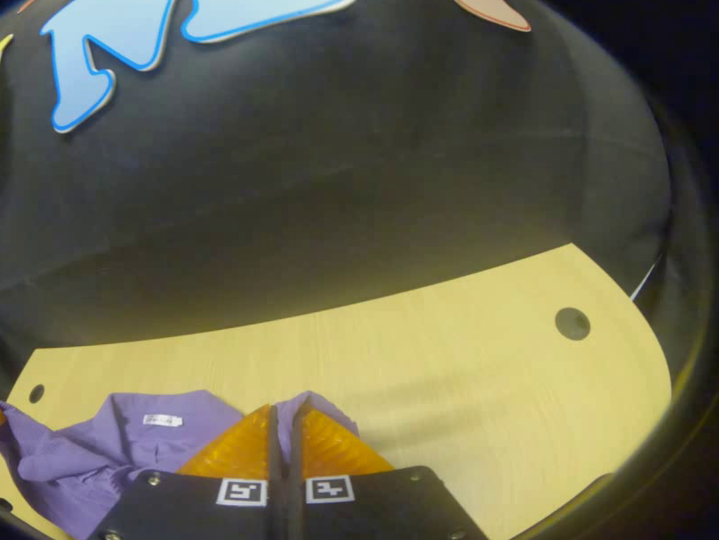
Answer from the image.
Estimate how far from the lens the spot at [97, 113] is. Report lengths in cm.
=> It's roughly 15.4 cm from the lens.
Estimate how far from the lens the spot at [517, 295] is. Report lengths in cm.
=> It's roughly 32.1 cm from the lens.
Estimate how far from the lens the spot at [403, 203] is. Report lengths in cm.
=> It's roughly 27.9 cm from the lens.
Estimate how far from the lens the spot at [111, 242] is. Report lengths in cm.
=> It's roughly 24.4 cm from the lens.
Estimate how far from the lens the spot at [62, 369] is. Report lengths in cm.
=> It's roughly 26.9 cm from the lens.
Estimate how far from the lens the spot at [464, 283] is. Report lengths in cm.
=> It's roughly 35.2 cm from the lens.
